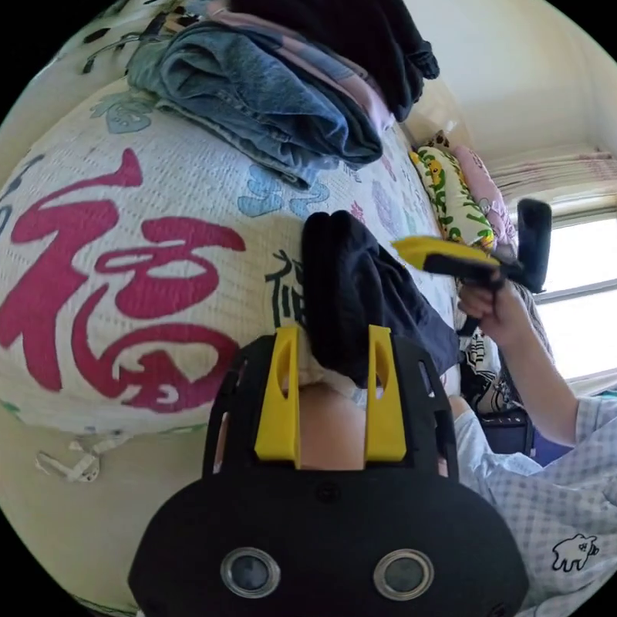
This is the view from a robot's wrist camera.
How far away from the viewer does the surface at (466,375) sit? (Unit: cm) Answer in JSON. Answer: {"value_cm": 76.5}
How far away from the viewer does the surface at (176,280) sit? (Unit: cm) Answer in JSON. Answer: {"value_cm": 11.7}
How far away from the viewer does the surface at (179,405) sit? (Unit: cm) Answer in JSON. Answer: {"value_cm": 12.0}
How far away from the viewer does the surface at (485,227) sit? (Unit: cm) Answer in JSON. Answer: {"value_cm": 96.2}
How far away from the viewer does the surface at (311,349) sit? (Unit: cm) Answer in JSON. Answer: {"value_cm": 18.7}
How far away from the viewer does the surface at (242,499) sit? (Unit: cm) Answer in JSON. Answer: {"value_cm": 4.2}
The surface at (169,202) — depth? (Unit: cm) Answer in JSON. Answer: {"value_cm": 12.4}
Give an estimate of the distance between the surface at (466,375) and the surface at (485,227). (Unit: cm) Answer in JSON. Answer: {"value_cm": 88.6}
